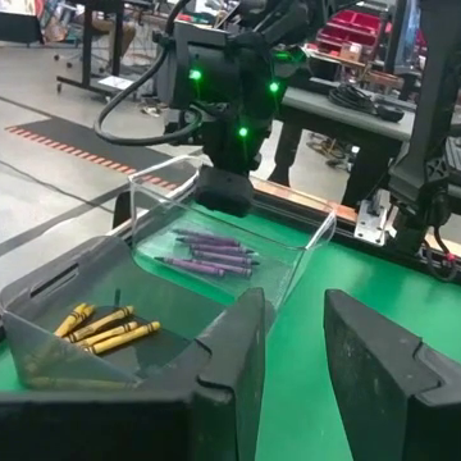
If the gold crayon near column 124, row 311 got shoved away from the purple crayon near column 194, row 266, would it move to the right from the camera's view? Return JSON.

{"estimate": "no"}

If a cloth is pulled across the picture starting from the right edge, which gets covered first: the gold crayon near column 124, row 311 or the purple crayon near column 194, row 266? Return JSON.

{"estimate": "the purple crayon"}

